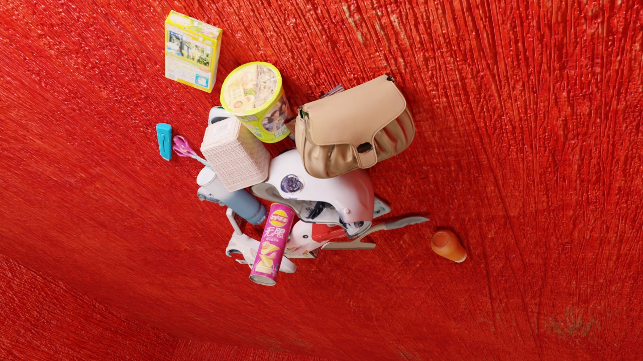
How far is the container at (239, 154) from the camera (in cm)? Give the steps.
Opposite edges: (216, 122), (258, 183)
Real size parallel to the image plane ≈ 14.2 cm
Apparent size = √((258 − 216)² + (183 − 122)²) = 74 px
Focal length ≈ 460 px
Distance from the camera = focal length × real size / apparent size = 460 × 14.2 / 74 = 88.3 cm
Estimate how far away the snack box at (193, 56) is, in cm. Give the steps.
Opposite edges: (171, 10), (210, 92)
Real size parallel to the image plane ≈ 15.6 cm
Apparent size = √((210 − 171)² + (92 − 10)²) = 91 px
Distance from the camera = focal length × real size / apparent size = 460 × 15.6 / 91 = 78.9 cm
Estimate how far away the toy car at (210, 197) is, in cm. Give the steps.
Opposite edges: (199, 187), (223, 205)
Real size parallel to the image plane ≈ 8.1 cm
Apparent size = √((223 − 199)² + (205 − 187)²) = 30 px
Distance from the camera = focal length × real size / apparent size = 460 × 8.1 / 30 = 124.2 cm
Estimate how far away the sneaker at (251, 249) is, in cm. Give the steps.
Opposite edges: (230, 239), (294, 272)
Real size parallel to the image plane ≈ 21.8 cm
Apparent size = √((294 − 230)² + (272 − 239)²) = 72 px
Distance from the camera = focal length × real size / apparent size = 460 × 21.8 / 72 = 139.3 cm
